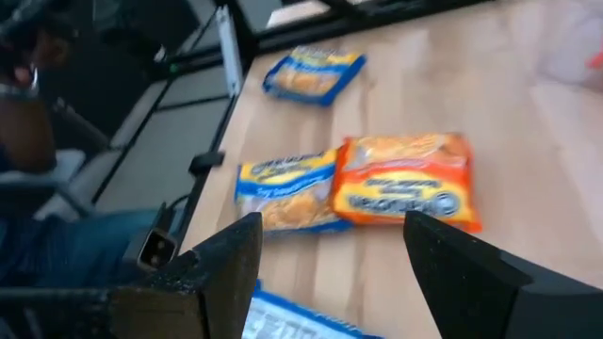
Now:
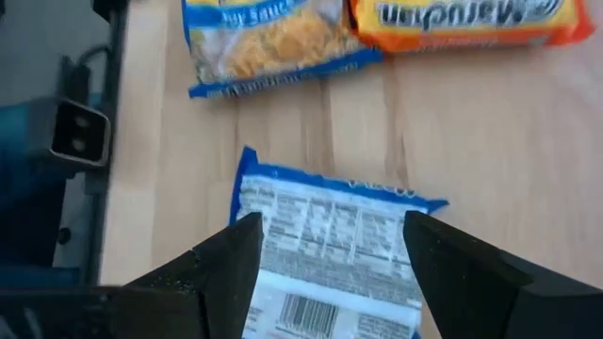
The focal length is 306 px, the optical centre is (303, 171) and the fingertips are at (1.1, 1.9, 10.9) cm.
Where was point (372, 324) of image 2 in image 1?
out of view
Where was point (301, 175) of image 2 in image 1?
[284, 302]
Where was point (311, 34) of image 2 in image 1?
[307, 208]
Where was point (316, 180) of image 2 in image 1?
[293, 307]
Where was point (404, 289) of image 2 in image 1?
out of view
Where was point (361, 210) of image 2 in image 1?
[318, 335]
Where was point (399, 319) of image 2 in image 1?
out of view
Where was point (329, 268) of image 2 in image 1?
out of view
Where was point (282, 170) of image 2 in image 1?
[273, 296]
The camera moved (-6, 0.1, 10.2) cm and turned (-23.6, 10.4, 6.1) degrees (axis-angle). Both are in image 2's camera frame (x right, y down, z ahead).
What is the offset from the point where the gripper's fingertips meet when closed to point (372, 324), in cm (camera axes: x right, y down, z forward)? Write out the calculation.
Same point in image 1: out of view, so can't triangulate
Estimated depth ≈ 15.8 cm
Right of the camera = (x - centre x) · depth / focal length = (372 - 303) · 15.8 / 306 = 3.6 cm
Down from the camera = (y - centre y) · depth / focal length = (324 - 171) · 15.8 / 306 = 7.9 cm
From the fingertips = (right, down, depth) - fingertips = (3.6, 7.9, 15.8) - (1.1, 1.9, 10.9) = (2.5, 6.0, 4.9) cm
Between the fingers? no
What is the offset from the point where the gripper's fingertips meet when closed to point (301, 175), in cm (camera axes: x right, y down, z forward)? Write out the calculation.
Same point in image 1: (284, 302)
Lens distortion: small
Corrected for the turn = (284, 302) rotated by (23.6, -10.4, -6.1) degrees = (237, 174)
Disparity in x = 237 - 301 = -64 px
Pixels from centre = 237 - 303 = -66 px
Depth = (focal length · move right - pixels from centre · move ahead) / disparity = (306 · (-6) - (-66) · 10.2) / (-64) = (-1836 - (-673.2)) / (-64) = -1162.8 / (-64) = 18.2 cm
Right of the camera = (x - centre x) · depth / focal length = (301 - 303) · 18.2 / 306 = -0.1 cm
Down from the camera = (y - centre y) · depth / focal length = (175 - 171) · 18.2 / 306 = 0.2 cm
From the fingertips = (right, down, depth) - fingertips = (-0.1, 0.2, 18.2) - (1.1, 1.9, 10.9) = (-1.2, -1.7, 7.3) cm
Between the fingers? no
